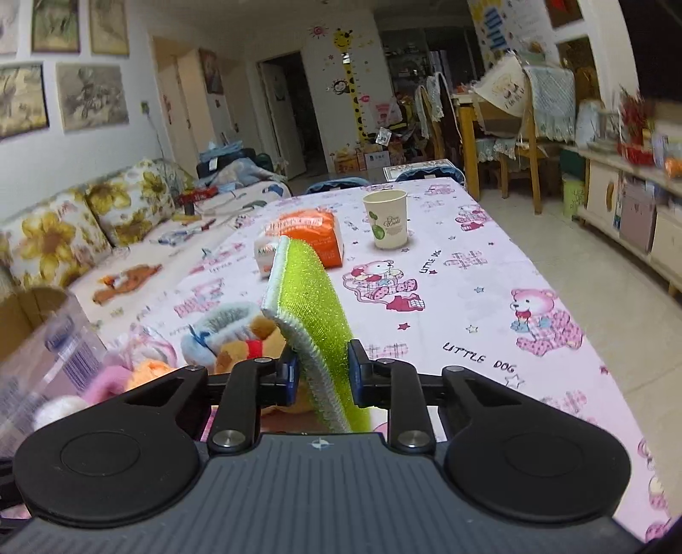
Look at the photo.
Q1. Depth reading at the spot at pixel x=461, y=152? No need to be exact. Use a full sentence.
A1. Looking through the camera, the spot at pixel x=461, y=152 is about 1.8 metres away.

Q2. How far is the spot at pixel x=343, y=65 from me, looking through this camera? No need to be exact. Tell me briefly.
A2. The spot at pixel x=343, y=65 sits 3.3 metres from the camera.

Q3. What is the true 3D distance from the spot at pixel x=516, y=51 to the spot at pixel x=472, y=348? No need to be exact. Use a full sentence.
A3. The spot at pixel x=516, y=51 and the spot at pixel x=472, y=348 sit about 2.5 metres from each other.

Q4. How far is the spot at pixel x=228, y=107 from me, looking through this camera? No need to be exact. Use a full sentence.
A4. The camera sees the spot at pixel x=228, y=107 at a depth of 2.8 metres.

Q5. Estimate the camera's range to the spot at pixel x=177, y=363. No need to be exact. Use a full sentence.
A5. Relative to the camera, the spot at pixel x=177, y=363 sits at a depth of 0.3 metres.

